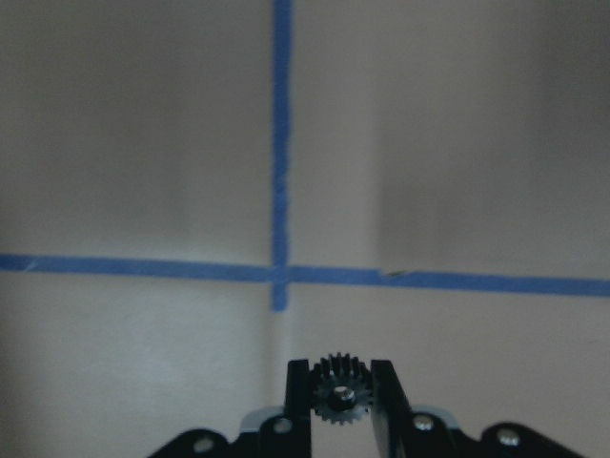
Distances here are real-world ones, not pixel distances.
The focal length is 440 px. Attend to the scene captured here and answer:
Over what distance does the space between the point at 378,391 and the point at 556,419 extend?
177 mm

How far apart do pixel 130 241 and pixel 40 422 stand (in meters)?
0.13

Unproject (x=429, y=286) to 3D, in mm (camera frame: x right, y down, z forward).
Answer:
(65, 33, 241)

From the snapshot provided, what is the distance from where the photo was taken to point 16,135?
23.3 cm

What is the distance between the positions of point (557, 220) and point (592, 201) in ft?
0.07

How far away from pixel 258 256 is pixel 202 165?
2.24 inches

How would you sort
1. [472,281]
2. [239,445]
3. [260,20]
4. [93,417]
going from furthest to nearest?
[93,417], [472,281], [260,20], [239,445]

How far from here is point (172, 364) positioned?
0.832 feet

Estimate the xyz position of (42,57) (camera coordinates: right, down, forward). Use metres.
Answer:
(-0.138, -0.087, 0.225)

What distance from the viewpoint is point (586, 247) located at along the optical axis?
235 mm

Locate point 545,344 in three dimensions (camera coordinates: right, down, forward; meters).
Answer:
(0.131, 0.066, 0.245)

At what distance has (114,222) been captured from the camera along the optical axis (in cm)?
24.0

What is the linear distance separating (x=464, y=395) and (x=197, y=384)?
0.504ft

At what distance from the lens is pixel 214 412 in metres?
0.26

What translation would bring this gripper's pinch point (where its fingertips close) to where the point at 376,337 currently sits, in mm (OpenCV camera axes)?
(26, 2, 87)

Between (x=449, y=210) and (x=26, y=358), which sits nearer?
(x=449, y=210)

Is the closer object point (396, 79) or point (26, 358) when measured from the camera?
point (396, 79)

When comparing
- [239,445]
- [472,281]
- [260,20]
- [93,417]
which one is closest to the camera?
[239,445]

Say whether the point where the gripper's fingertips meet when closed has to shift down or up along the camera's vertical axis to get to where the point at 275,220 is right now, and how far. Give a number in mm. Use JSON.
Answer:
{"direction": "up", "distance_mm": 63}

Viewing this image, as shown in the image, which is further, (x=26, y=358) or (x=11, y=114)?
(x=26, y=358)

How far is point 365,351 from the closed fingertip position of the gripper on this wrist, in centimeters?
9.2

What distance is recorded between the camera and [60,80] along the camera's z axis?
0.745ft

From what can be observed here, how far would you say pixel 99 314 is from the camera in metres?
0.25

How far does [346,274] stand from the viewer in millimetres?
241

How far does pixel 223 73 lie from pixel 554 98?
0.17m

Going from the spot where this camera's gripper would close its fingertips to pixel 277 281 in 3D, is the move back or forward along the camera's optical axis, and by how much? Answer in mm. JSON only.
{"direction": "forward", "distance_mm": 83}

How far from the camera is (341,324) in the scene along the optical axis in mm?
246
